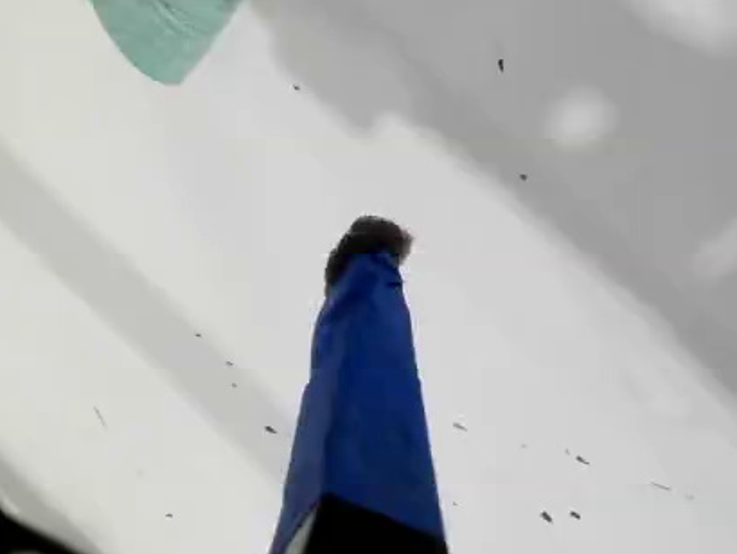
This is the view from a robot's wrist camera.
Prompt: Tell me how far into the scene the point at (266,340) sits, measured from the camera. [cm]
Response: 23.8

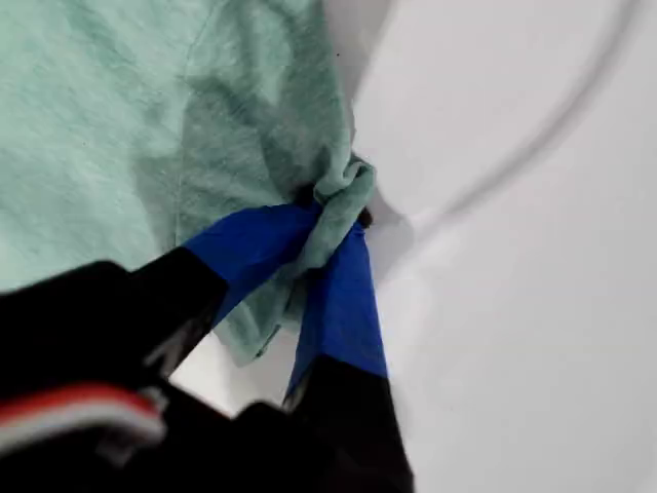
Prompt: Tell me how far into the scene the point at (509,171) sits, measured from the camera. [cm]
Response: 14.2

